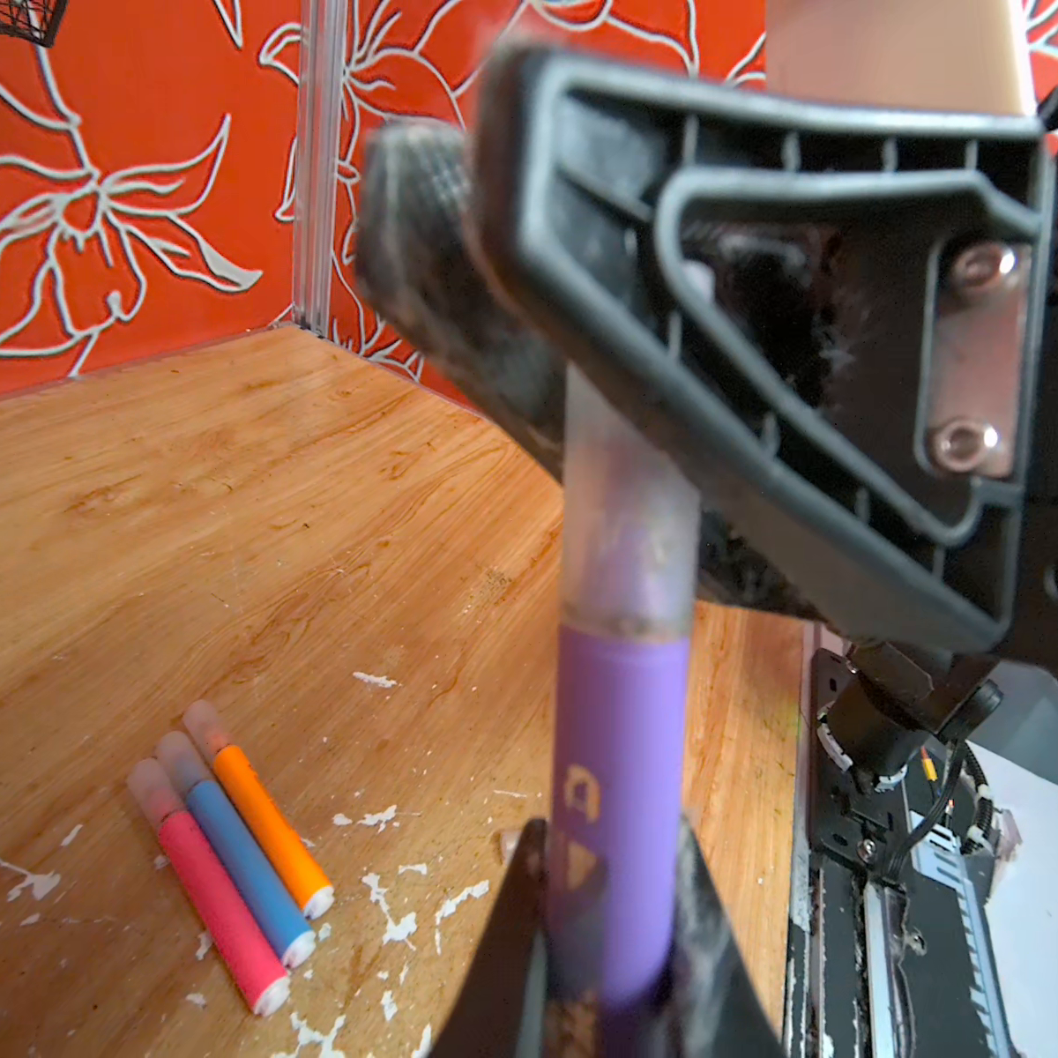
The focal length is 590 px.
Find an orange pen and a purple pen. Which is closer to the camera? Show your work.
Orange pen: at (298, 868), depth ≈ 28.5 cm
Purple pen: at (621, 597), depth ≈ 6.0 cm
Compare the depths: 6.0 < 28.5
Closer: purple pen
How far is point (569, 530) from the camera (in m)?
0.062
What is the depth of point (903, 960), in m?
0.353
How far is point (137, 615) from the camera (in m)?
0.381
